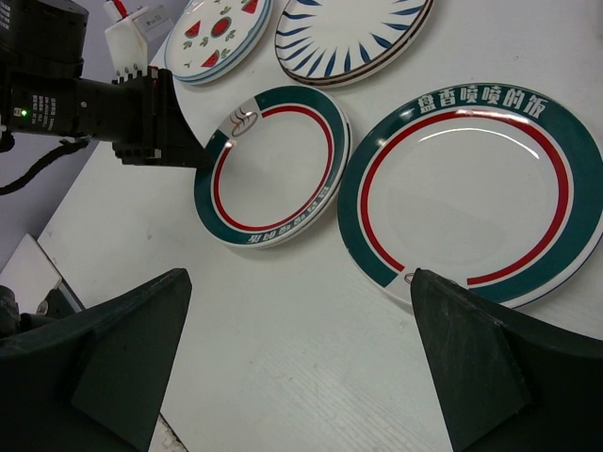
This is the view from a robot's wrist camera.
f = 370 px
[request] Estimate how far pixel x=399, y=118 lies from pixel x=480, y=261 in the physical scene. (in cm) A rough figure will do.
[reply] ~15 centimeters
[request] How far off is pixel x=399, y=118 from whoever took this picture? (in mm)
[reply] ~344 millimeters
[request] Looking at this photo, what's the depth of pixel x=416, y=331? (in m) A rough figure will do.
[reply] ~0.29 meters
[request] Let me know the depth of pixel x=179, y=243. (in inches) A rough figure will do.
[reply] ~18 inches
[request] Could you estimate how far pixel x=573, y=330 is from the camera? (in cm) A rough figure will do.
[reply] ~24 centimeters
